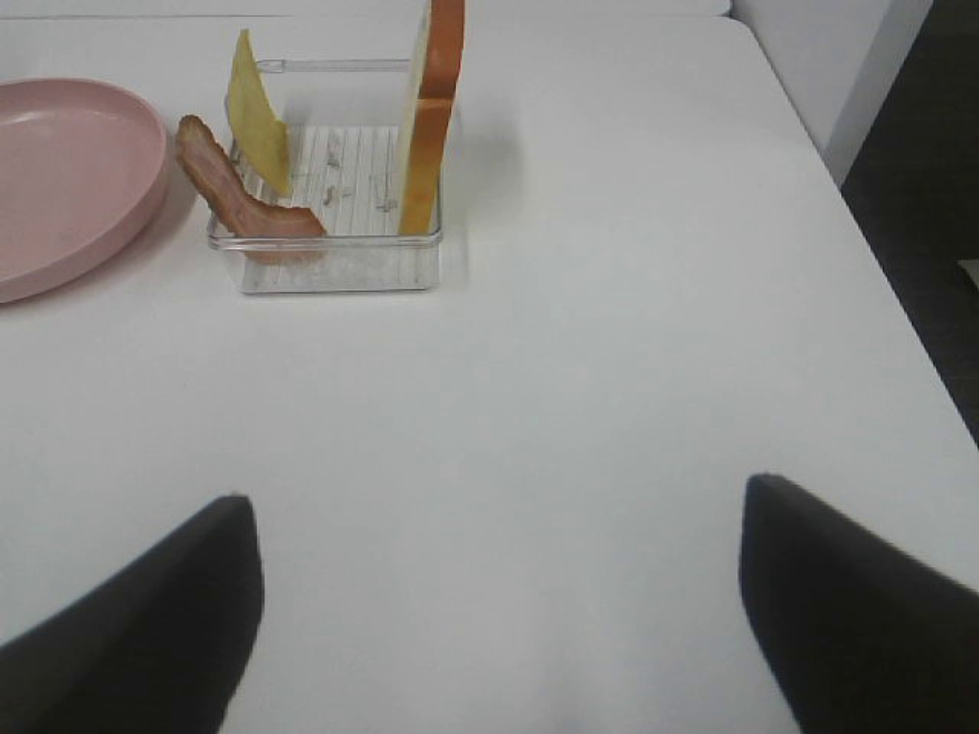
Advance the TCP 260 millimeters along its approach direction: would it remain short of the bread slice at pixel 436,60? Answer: Yep
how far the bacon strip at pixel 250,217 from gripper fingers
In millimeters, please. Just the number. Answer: 370
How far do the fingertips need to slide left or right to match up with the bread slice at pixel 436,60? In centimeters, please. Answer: left: 2.1
